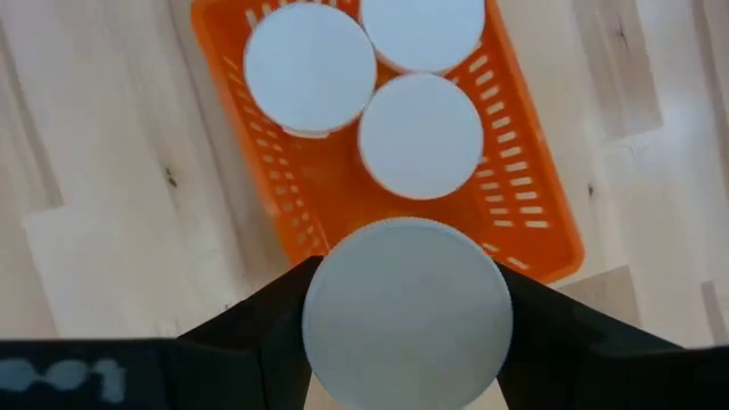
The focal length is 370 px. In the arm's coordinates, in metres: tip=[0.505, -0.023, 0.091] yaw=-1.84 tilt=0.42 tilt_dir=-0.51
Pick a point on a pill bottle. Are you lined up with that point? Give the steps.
Pill bottle: pixel (407, 313)
Spot straight below the gripper: (401, 273)
Error right in the picture ≈ -0.006 m
Error up in the picture ≈ -0.004 m
Picture right, in the arm's axes = (cos(yaw), sin(yaw)) = (cos(-1.84), sin(-1.84)) = (-0.266, -0.964)
Picture up, in the arm's axes = (-sin(yaw), cos(yaw)) = (0.964, -0.266)
Move = error right * picture right + error up * picture up = -0.006 * (-0.266, -0.964) + (-0.004) * (0.964, -0.266) = (-0.002, 0.007) m
Target = tip + move = (0.505, -0.023) + (-0.002, 0.007) = (0.503, -0.016) m
Distance to move = sqrt((-0.002)^2 + 0.007^2) = 0.007 m
Lined up (within 0.02 m)? 0.007 < 0.02, so yes
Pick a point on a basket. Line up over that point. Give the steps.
Basket: pixel (535, 195)
Spot straight below the gripper: (401, 273)
Error right in the picture ≈ 0.069 m
Error up in the picture ≈ 0.027 m
Picture right, in the arm's axes = (cos(yaw), sin(yaw)) = (cos(-1.84), sin(-1.84)) = (-0.266, -0.964)
Picture up, in the arm's axes = (-sin(yaw), cos(yaw)) = (0.964, -0.266)
Move = error right * picture right + error up * picture up = 0.069 * (-0.266, -0.964) + 0.027 * (0.964, -0.266) = (0.008, -0.074) m
Target = tip + move = (0.505, -0.023) + (0.008, -0.074) = (0.513, -0.097) m
Distance to move = sqrt(0.008^2 + (-0.074)^2) = 0.074 m
Already lined up (within 0.02 m)? 0.074 >= 0.02, so no
